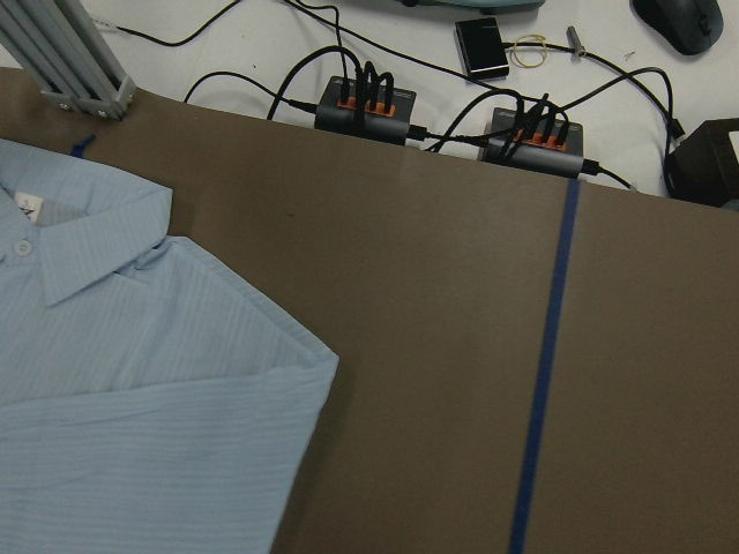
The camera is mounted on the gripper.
From the viewpoint of this photo, point 402,480 is 36.6 centimetres away.
From the look of it, point 590,110 is 57.3 centimetres from the camera.
Between point 678,239 and point 402,480, the distance is 28.3 centimetres.
Point 490,388 appears at a camera distance of 38.5 centimetres.
Of point 290,261 and point 564,102, the one nearer the lens is point 290,261.
Point 237,438 is at a depth of 37.4 centimetres.
